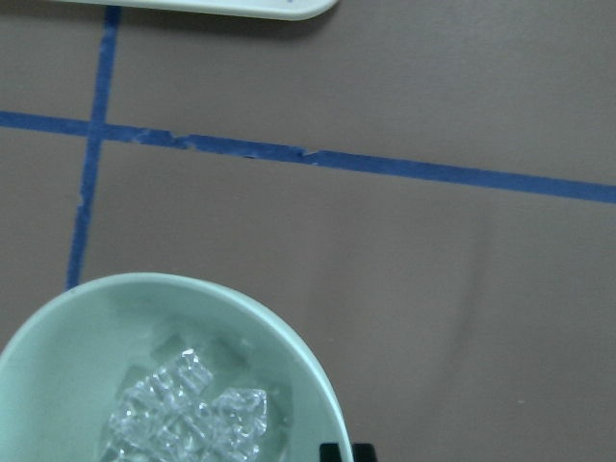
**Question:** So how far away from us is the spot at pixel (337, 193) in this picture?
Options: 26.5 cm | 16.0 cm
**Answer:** 26.5 cm

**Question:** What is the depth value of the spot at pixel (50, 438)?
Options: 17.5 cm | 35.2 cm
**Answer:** 17.5 cm

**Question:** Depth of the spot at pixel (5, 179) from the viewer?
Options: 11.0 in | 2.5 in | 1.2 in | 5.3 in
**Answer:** 11.0 in

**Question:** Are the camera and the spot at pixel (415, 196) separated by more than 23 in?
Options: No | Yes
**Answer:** No

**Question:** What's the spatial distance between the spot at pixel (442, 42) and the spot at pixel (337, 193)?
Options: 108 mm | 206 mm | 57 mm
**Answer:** 108 mm

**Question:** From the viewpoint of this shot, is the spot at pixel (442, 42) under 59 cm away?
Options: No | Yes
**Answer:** Yes

